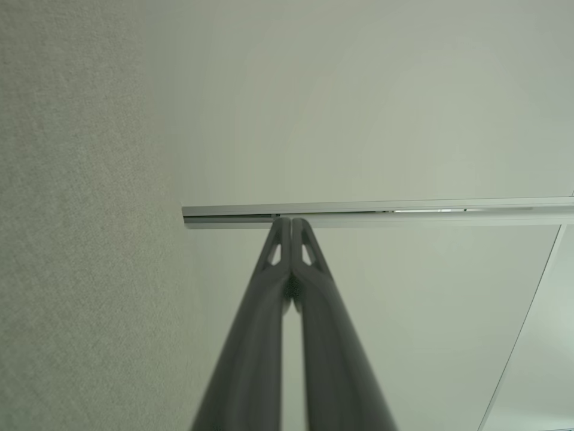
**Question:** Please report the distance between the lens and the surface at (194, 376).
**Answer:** About 0.436 meters

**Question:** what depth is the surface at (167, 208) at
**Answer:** About 0.373 meters

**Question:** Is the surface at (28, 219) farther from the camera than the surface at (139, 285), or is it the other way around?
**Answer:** The surface at (139, 285)

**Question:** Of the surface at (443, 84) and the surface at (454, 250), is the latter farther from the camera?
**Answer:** Yes

